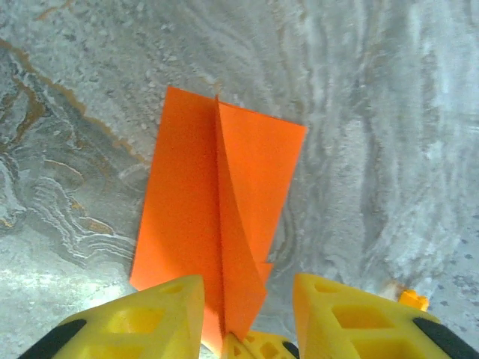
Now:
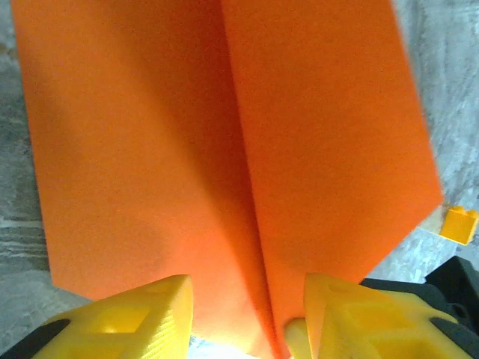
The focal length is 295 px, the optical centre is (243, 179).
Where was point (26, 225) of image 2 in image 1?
[123, 238]
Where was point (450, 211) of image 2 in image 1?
[404, 293]
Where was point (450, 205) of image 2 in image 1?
[405, 288]
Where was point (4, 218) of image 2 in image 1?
[116, 233]
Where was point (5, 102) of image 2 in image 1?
[135, 181]
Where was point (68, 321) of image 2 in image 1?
on the gripper
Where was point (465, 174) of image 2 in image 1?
[422, 264]
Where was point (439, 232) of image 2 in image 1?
hidden
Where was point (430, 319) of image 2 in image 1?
on the gripper
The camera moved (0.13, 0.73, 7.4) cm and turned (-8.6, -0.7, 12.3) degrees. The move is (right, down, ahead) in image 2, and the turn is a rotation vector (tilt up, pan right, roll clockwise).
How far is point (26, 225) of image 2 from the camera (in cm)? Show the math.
In image 1: (123, 238)
Lens distortion: small
With the camera's turn undone = (123, 238) rotated by (8.6, 0.7, -12.3) degrees = (140, 216)
Shift in x = 140 − 26 = 114 px
Pixels from centre = 140 − 243 = -103 px
Depth = (focal length × move right − pixels from centre × move ahead) ÷ shift = (295 × 0.13 − (-103) × 7.4) ÷ 114 = (38.35 − (-762.2)) ÷ 114 = 800.55 ÷ 114 = 7.0 cm
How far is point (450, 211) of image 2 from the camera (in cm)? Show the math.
In image 1: (404, 293)
Lens distortion: small
With the camera's turn undone = (404, 293) rotated by (8.6, 0.7, -12.3) degrees = (418, 210)
Shift in x = 418 − 450 = -32 px
Pixels from centre = 418 − 243 = 175 px
Depth = (focal length × move right − pixels from centre × move ahead) ÷ shift = (295 × 0.13 − 175 × 7.4) ÷ (-32) = (38.35 − 1295) ÷ (-32) = -1256.65 ÷ (-32) = 39.3 cm
